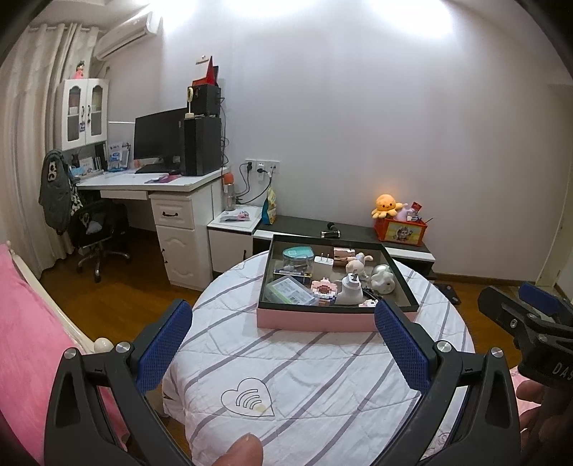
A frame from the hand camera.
How far is pixel 459,242 away from pixel 96,241 (metres)? Answer: approximately 2.95 metres
Not the pixel distance, the real one: how far is pixel 195,267 from pixel 122,297 (metres)? Answer: approximately 0.63 metres
I'd like the distance from the camera to pixel 188,231. I need it in metres. Answer: approximately 1.20 metres
